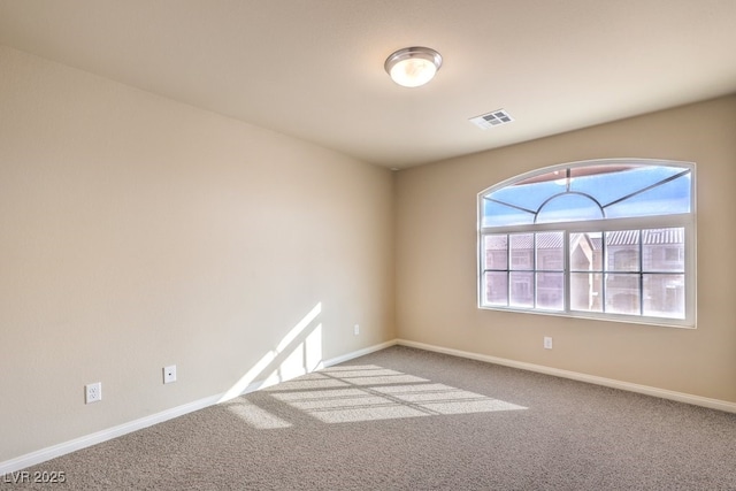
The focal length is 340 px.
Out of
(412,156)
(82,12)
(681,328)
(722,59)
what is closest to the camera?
(82,12)

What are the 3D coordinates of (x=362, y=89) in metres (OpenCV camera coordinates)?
(-0.04, -1.19, 2.62)

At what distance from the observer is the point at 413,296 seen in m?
4.88

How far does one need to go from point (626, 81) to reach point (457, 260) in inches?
97.9

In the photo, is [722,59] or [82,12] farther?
[722,59]

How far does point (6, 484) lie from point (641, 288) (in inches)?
192

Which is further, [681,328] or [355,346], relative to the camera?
[355,346]

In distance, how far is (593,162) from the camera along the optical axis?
3.46 m

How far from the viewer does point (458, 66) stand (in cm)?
232

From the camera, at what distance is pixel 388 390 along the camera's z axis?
3305 mm

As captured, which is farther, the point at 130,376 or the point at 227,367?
the point at 227,367

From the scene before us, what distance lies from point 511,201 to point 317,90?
2.64 meters

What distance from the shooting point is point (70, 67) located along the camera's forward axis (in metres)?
2.28

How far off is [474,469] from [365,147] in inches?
129

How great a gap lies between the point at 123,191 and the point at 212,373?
164 cm

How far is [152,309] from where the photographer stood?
8.64 ft

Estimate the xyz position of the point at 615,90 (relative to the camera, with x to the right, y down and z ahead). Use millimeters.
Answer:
(1921, -1203, 2664)

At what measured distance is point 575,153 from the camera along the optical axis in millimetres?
3553

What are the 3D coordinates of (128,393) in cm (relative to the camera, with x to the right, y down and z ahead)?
(-174, 108, 250)

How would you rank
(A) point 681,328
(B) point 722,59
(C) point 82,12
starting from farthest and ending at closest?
(A) point 681,328 > (B) point 722,59 > (C) point 82,12

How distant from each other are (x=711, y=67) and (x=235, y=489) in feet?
13.3

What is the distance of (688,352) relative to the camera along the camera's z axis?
2963 mm

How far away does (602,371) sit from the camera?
338 centimetres
